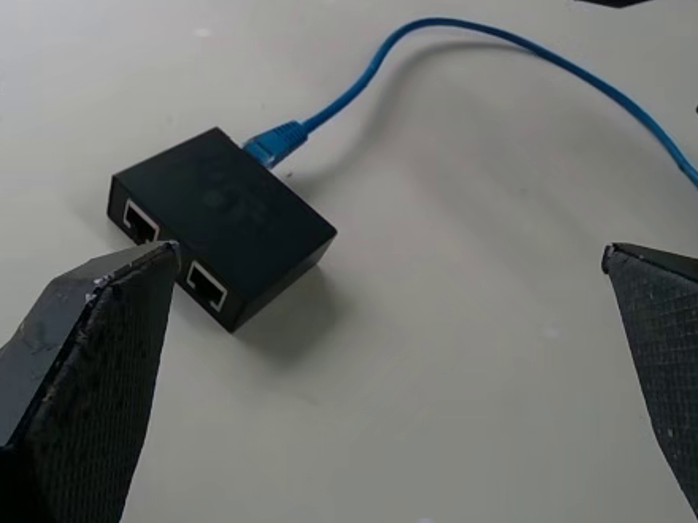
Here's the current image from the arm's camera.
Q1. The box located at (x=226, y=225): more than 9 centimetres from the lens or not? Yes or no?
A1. yes

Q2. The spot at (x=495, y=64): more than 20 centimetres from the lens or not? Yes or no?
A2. yes

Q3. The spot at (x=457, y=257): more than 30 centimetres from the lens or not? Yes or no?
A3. no

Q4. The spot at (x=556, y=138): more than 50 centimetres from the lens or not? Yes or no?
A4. no

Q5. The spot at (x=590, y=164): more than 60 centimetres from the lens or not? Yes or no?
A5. no

